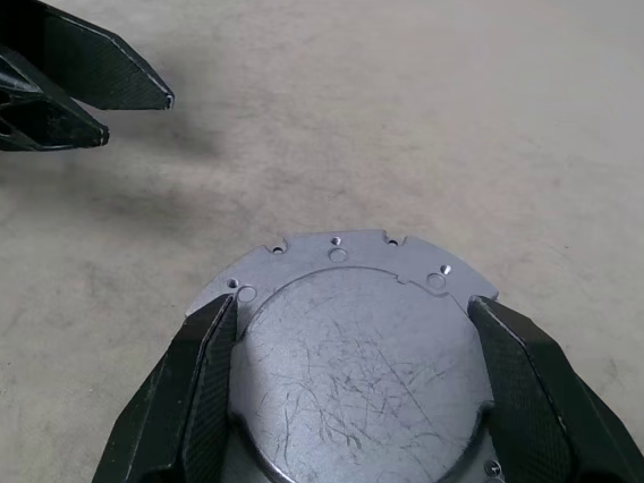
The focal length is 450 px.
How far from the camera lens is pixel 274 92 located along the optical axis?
201mm

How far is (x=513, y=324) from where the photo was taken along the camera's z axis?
88 millimetres

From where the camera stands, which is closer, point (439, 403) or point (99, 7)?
point (439, 403)

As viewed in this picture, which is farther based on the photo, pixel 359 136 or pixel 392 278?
pixel 359 136

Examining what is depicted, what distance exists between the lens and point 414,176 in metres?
0.170

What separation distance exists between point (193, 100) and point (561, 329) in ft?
0.546

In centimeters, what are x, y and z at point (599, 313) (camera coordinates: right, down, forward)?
(8.3, 2.2, 13.6)

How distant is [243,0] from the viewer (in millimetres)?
261

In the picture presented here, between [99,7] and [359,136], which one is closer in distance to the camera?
[359,136]

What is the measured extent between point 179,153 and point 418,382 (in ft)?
0.420

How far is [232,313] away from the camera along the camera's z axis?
3.90 inches

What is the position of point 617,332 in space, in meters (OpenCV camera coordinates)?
(0.086, 0.027, 0.132)

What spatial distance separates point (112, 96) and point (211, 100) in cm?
5.0

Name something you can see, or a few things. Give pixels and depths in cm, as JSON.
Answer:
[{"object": "lid", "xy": [361, 371], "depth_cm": 9.2}]

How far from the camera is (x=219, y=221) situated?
0.151 m

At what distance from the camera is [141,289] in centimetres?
13.1

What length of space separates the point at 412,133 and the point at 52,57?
137 millimetres

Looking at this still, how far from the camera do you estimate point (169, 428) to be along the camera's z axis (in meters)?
0.064
